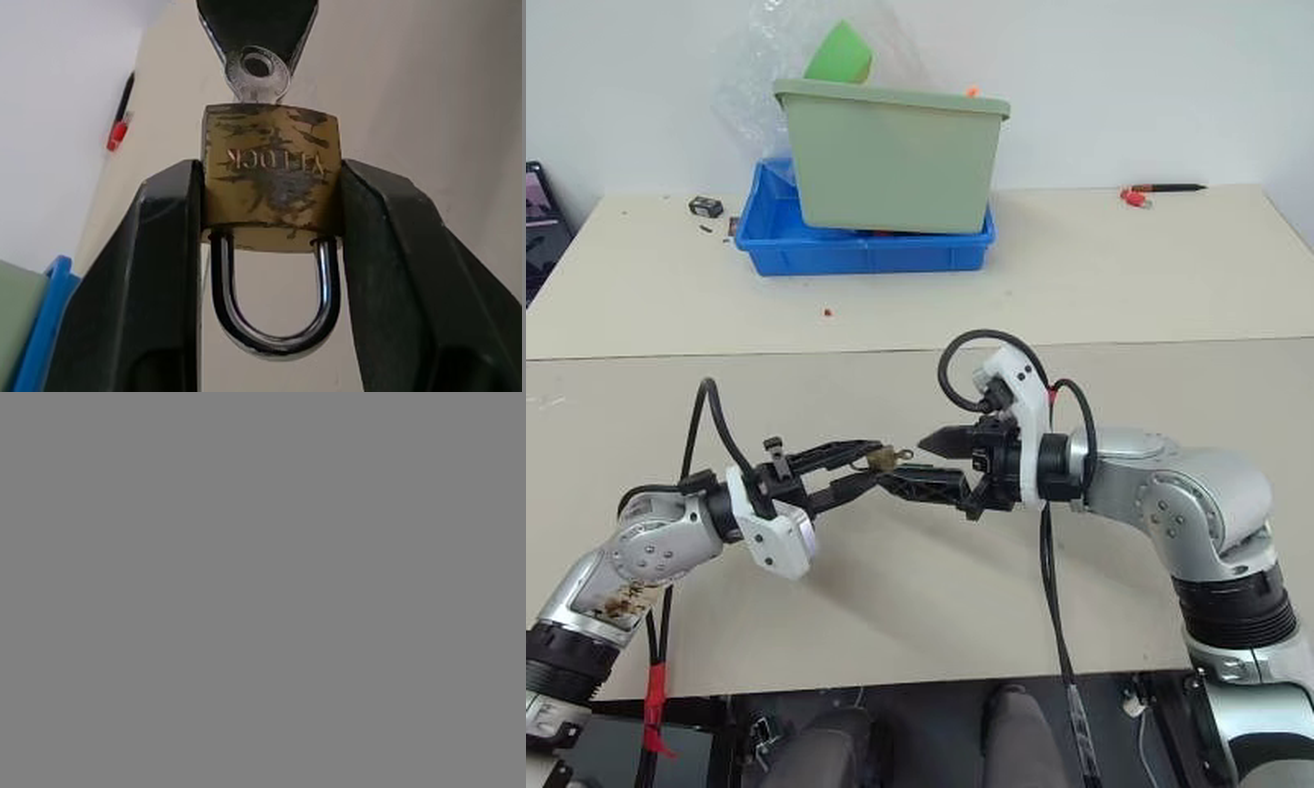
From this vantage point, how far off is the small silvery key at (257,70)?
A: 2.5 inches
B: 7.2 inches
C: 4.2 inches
C: 4.2 inches
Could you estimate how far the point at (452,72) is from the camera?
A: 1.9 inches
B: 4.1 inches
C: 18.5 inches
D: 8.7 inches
D: 8.7 inches
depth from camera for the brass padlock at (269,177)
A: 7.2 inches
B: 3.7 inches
B: 3.7 inches
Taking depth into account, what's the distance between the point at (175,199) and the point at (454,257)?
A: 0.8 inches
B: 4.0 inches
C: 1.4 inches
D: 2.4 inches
C: 1.4 inches
